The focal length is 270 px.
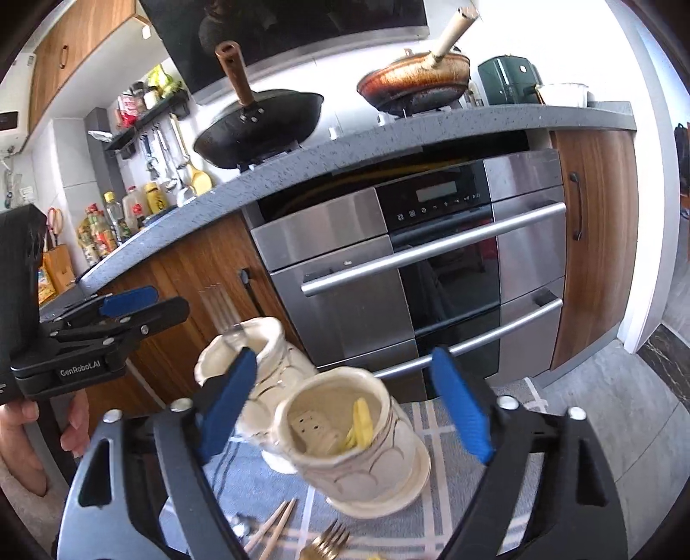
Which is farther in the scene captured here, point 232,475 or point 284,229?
point 284,229

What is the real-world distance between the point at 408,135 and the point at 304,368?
12.50 inches

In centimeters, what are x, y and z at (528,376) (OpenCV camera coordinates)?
(52.1, 26.1, 56.9)

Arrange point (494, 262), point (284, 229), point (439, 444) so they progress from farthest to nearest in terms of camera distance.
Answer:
point (494, 262), point (284, 229), point (439, 444)

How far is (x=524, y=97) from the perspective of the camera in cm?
57.2

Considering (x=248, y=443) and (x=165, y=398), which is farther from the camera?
(x=165, y=398)

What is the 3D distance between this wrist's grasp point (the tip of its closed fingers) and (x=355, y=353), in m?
0.378

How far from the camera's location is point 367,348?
49.0 centimetres

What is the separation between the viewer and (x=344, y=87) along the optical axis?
0.759m

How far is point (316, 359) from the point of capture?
19.54 inches

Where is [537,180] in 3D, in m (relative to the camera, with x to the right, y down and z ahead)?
(0.364, -0.189, 0.365)

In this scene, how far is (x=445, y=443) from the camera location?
207mm

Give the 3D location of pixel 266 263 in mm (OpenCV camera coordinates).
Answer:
(-120, -30, 413)

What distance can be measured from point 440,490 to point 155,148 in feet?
3.950

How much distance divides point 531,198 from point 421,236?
0.239m

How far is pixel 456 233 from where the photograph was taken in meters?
0.406

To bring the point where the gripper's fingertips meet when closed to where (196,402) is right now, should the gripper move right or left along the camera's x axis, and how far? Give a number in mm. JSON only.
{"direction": "left", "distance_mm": 50}

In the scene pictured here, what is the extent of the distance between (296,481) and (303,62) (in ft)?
3.646

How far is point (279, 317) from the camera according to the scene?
0.453 meters

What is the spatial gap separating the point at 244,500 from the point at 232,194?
0.390 metres

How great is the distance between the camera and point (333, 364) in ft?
1.647

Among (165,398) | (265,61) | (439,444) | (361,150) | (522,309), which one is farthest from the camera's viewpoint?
(265,61)

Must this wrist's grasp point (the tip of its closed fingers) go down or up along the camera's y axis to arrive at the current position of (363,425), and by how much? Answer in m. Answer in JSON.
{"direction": "down", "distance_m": 0.048}

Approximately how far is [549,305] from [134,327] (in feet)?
2.087

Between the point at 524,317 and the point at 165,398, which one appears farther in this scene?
the point at 165,398

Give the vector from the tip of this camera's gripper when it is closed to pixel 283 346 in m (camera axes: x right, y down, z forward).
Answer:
(-0.045, 0.012, 0.065)

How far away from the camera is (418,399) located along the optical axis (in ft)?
1.810
